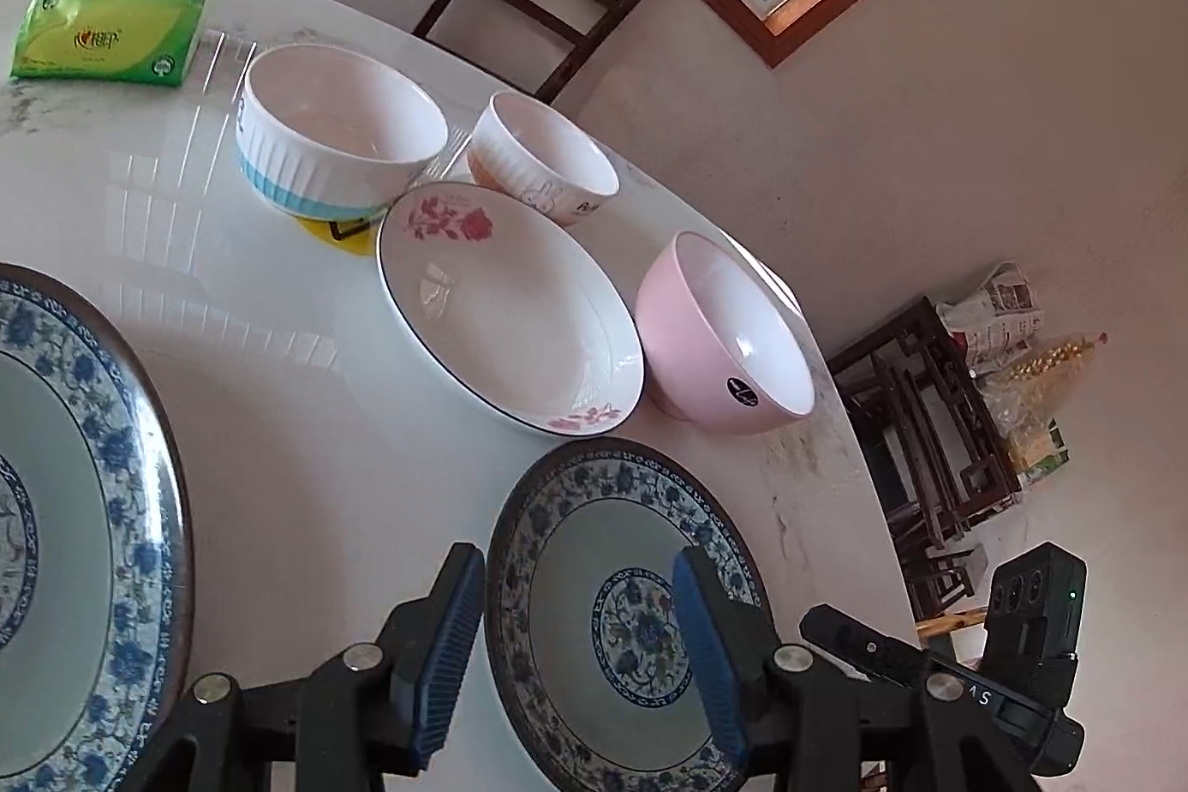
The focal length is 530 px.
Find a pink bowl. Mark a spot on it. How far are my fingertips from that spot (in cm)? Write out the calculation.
Where the fingertips would meet: at (575, 552), depth ~ 13.1 cm
Pink bowl: at (725, 363), depth ~ 28.2 cm
Forward = object depth - fingertip depth = 28.2 - 13.1 = 15.1 cm
Right of the fingertips ~ 8.3 cm
Down from the fingertips ~ -6.4 cm
Straight-line distance = sqrt(forward**2 + right**2 + down**2) = sqrt(15.1**2 + 8.3**2 + (-6.4)**2) = 18.4 cm
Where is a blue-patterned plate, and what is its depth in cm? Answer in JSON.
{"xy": [597, 687], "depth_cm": 21.0}
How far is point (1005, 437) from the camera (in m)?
1.69
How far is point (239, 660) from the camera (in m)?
0.13
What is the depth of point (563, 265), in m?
0.34
